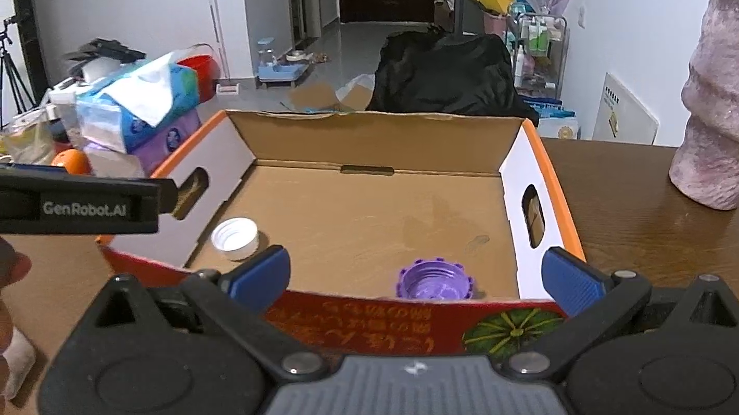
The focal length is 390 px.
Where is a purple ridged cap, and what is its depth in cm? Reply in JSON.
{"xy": [435, 281], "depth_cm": 26.6}
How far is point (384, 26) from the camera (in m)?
4.279
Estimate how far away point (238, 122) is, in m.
0.395
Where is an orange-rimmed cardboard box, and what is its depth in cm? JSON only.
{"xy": [560, 199], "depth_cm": 25.9}
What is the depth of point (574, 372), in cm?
5.2
